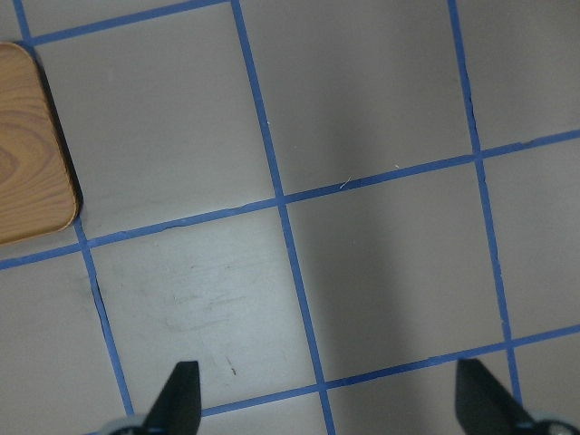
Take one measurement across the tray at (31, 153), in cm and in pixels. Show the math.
True size ≈ 19.2 cm
Opposite edges: (41, 68), (41, 235)
Size in pixels = 235 - 68 = 167 px
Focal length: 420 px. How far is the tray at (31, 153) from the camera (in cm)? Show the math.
Distance from the camera = focal length × true size / size in pixels = 420 × 19.2 / 167 = 48.3 cm
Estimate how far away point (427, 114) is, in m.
0.492
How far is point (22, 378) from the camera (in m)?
0.515
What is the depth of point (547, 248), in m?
0.512
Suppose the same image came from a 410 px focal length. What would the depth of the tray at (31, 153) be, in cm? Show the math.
Distance from the camera = focal length × true size / size in pixels = 410 × 19.2 / 167 = 47.1 cm
